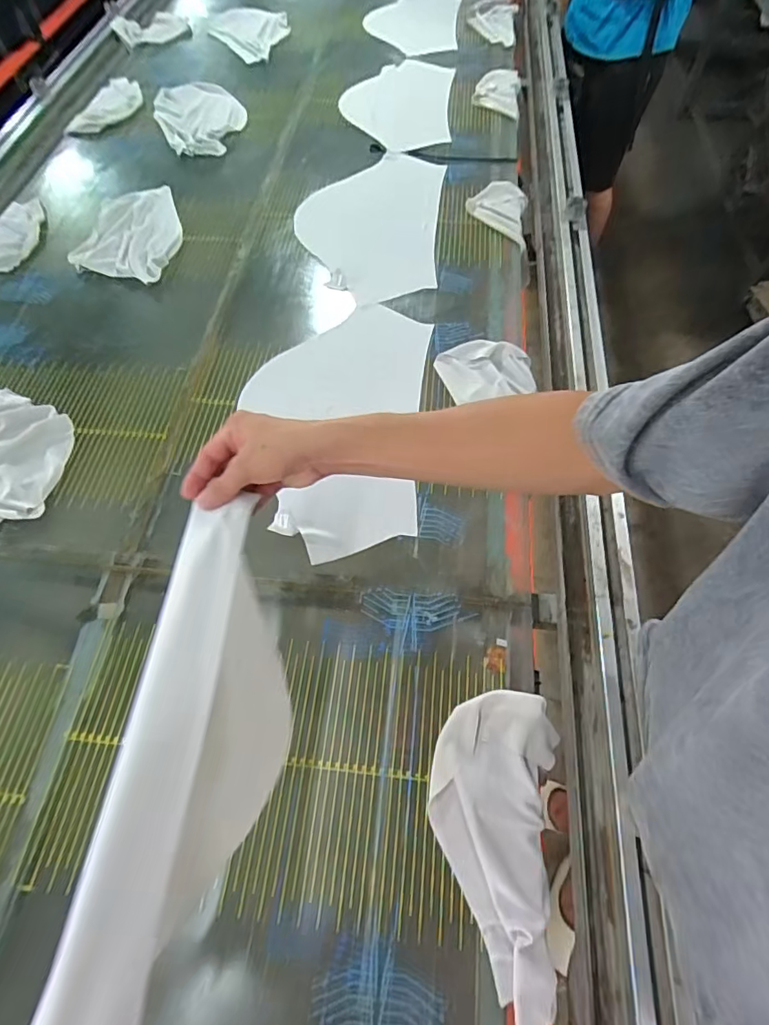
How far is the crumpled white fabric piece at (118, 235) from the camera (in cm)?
103.5
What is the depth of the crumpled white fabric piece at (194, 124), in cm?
122.8
